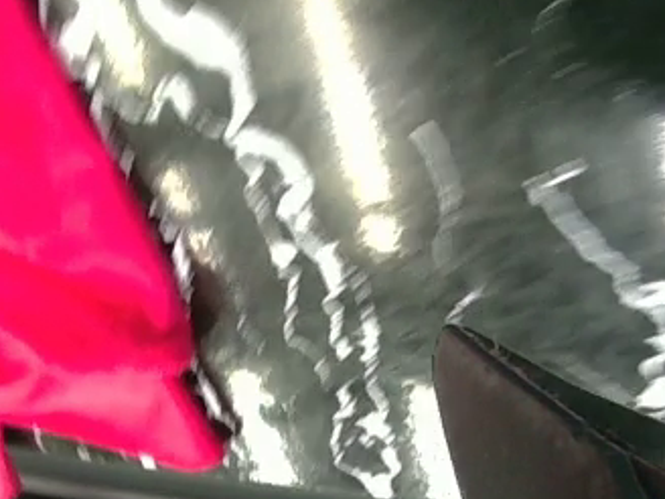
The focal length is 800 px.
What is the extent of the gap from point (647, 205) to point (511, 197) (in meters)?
0.03

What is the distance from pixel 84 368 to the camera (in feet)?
0.90

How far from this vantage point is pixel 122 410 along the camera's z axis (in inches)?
11.74

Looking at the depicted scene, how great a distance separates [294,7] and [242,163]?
0.05 m

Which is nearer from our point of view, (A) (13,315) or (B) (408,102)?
(B) (408,102)

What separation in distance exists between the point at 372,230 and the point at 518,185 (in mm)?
44

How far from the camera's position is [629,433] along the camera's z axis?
0.10m

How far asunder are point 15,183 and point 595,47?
0.570ft

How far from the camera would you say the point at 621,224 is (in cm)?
20.9

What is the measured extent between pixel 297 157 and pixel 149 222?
0.206 feet

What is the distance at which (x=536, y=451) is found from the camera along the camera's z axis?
0.11 metres

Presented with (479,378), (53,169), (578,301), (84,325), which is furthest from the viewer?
(84,325)

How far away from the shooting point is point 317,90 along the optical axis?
217 millimetres

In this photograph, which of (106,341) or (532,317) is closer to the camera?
(532,317)

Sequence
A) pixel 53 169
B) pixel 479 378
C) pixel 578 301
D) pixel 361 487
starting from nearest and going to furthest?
pixel 479 378 → pixel 578 301 → pixel 53 169 → pixel 361 487

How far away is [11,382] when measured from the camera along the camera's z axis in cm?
30.6

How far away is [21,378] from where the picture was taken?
0.30 m

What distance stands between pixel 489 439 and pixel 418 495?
16.8 centimetres

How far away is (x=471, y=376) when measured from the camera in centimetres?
13.5

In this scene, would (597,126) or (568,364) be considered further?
(568,364)

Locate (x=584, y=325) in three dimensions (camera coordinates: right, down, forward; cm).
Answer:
(6.8, 2.1, 22.8)

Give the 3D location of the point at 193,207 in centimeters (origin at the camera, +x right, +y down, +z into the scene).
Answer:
(-4.5, -1.3, 25.3)

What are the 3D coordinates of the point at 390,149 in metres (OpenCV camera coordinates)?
(0.015, -0.027, 0.219)
